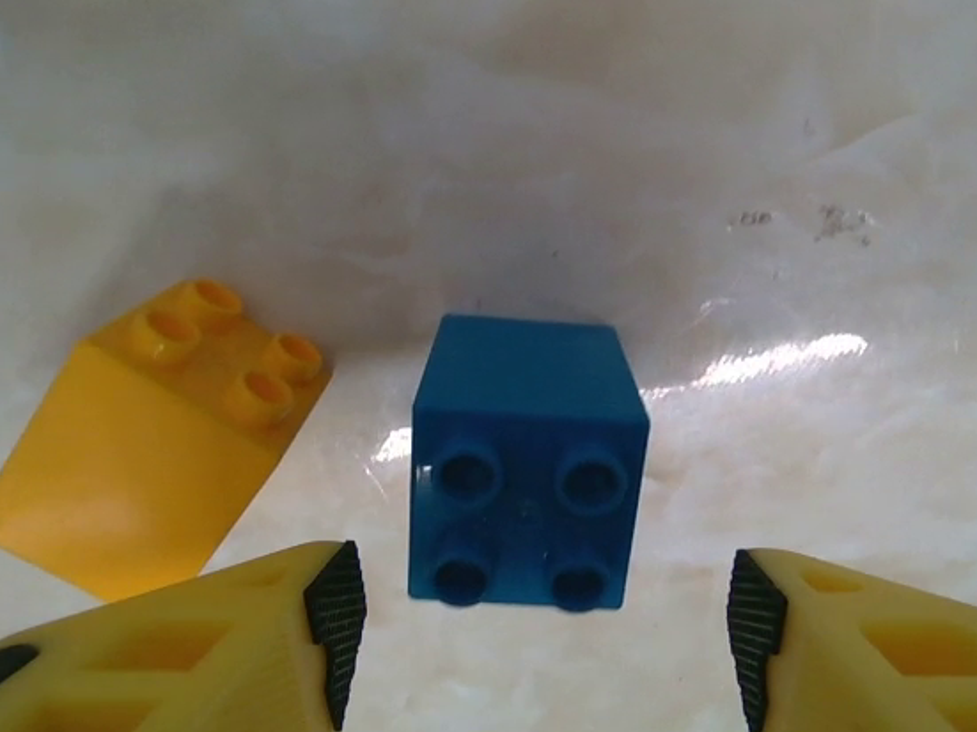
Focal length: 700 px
the blue lego length	4.7 centimetres
range to the blue lego	9.0 centimetres
the blue lego width across	3.0 centimetres
